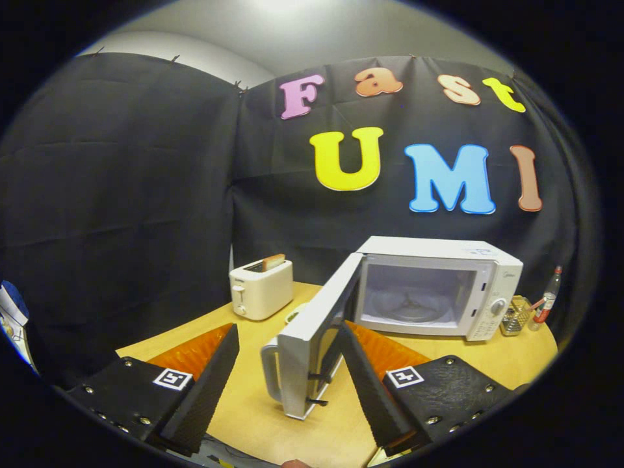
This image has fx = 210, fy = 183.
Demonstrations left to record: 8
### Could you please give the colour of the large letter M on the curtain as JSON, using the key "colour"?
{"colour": "blue"}

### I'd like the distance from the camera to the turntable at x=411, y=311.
Around 504 millimeters

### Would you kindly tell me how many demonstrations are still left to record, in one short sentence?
There are 8 demonstrations left to record.

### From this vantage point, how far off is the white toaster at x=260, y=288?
Around 535 millimeters

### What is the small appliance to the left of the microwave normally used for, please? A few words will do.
Toasting slices of bread

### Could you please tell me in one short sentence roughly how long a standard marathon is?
A standard marathon is about 42.2 kilometres long.

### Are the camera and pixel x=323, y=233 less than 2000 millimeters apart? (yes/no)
Yes

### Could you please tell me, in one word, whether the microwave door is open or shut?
Open

